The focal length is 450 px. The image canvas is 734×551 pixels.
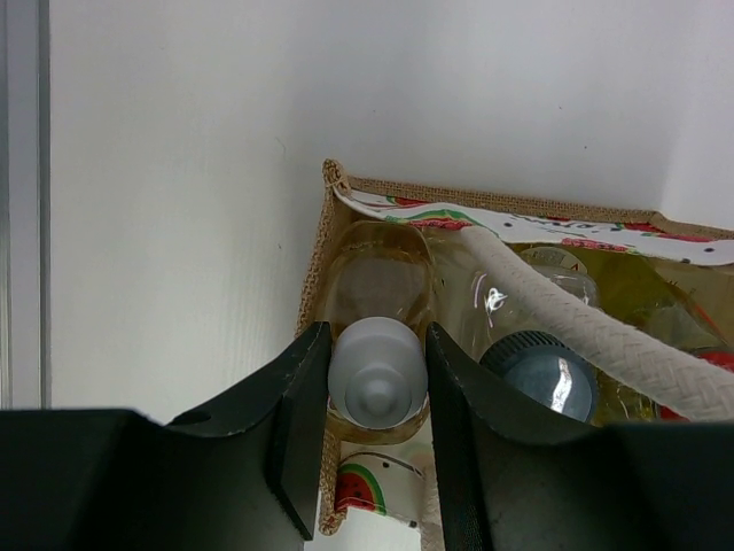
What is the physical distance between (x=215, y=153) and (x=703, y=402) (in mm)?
295

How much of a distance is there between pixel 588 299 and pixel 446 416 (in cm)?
7.6

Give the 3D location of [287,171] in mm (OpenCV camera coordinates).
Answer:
(-57, -70, 299)

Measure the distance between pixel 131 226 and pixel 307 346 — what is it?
0.242m

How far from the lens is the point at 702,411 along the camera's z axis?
6.7cm

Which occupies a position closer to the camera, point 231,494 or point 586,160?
point 231,494

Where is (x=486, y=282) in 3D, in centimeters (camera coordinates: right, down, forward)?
(3.7, 0.2, 14.7)

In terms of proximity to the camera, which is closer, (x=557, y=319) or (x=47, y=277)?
(x=557, y=319)

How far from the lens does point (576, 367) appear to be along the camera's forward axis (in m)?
0.133

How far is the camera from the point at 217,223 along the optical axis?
304 mm

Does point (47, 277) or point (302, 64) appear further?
point (47, 277)

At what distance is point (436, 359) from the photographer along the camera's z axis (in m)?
0.117

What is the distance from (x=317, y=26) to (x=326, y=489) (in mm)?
267

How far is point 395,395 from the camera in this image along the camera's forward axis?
12.8 cm

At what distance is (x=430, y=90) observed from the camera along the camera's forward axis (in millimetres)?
290

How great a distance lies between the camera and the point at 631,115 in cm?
29.2

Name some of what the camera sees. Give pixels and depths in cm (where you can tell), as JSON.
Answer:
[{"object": "dark-capped bottle", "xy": [539, 374], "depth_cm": 13.3}, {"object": "clear amber bottle", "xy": [375, 270]}, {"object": "white rope handle", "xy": [596, 335]}]

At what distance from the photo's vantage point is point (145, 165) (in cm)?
29.9
